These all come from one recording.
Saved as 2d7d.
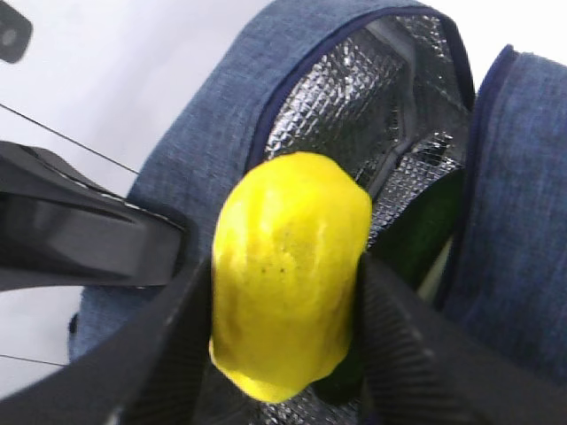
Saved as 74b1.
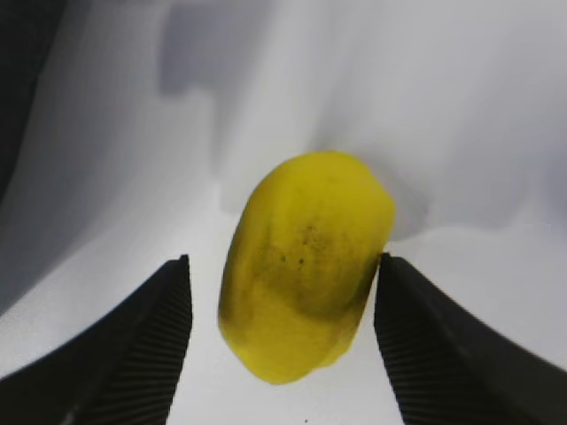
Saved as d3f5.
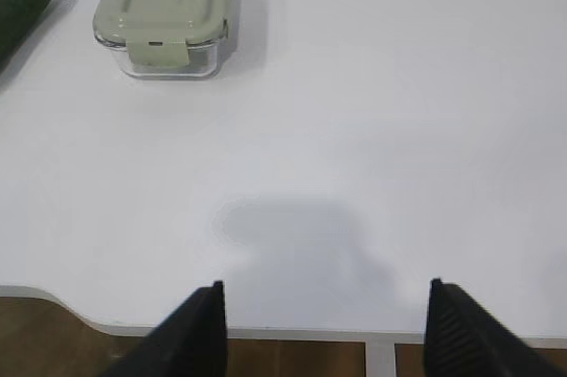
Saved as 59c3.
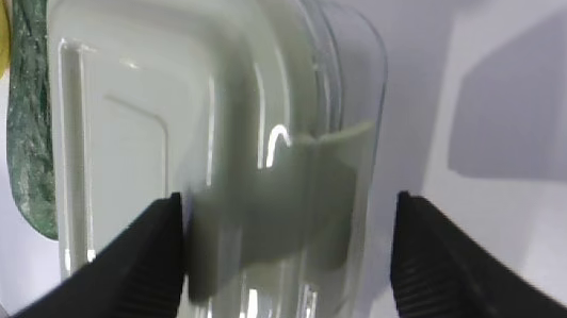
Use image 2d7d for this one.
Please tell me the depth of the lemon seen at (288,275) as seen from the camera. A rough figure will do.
about 10 cm
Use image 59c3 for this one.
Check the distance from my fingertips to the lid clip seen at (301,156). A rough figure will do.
about 3 cm
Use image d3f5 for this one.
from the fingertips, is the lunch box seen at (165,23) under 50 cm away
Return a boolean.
true
